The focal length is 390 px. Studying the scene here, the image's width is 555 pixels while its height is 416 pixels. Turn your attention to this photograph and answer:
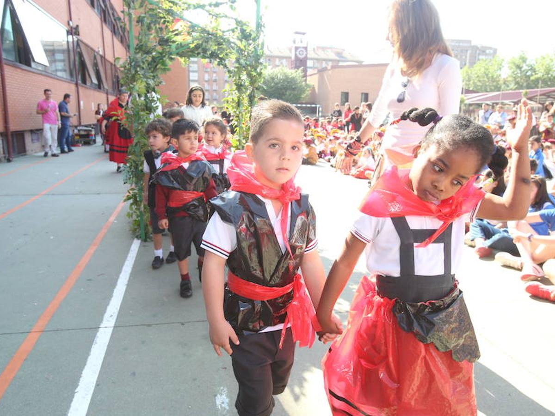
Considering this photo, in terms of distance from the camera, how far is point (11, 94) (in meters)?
11.2

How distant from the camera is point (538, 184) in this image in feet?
16.6

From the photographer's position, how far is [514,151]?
179 cm

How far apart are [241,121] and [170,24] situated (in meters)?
1.79

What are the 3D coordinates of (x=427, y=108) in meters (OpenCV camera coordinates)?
(0.71, -0.47, 1.89)

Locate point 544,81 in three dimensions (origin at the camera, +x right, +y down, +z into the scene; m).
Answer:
(50.23, -23.83, 75.85)

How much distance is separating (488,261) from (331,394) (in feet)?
12.9

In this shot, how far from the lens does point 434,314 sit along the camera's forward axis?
1.69 metres

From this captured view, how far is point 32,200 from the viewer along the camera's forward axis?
22.7 ft

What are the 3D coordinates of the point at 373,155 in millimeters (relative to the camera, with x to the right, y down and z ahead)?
(2742, -1512, 11321)

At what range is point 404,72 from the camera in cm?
268

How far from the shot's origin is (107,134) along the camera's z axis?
1066 cm

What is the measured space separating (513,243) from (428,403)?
406 centimetres

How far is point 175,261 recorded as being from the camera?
15.1 ft

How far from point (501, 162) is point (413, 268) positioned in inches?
25.9

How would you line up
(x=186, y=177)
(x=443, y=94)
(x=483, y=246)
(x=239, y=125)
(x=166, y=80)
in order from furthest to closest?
(x=166, y=80), (x=239, y=125), (x=483, y=246), (x=186, y=177), (x=443, y=94)

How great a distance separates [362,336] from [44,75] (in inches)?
618

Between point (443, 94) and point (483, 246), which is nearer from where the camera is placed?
point (443, 94)

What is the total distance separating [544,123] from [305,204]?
567 inches

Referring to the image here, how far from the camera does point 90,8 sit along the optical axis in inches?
806

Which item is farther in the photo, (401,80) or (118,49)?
(118,49)

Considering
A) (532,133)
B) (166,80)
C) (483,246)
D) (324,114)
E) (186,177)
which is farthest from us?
(324,114)

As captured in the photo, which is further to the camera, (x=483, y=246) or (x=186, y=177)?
(x=483, y=246)
